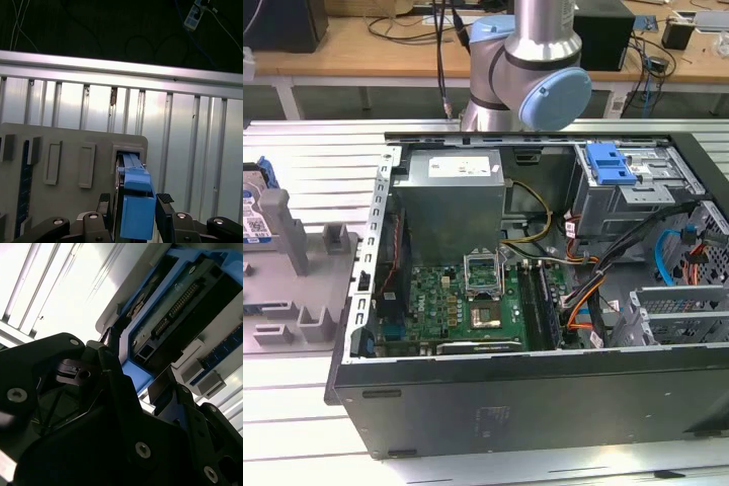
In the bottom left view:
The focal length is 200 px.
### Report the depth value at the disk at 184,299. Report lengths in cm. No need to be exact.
11 centimeters

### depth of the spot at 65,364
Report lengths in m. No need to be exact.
0.10 meters

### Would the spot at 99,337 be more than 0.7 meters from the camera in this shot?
no

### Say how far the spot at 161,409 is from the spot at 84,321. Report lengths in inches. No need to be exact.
7 inches

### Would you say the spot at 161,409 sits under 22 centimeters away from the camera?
yes

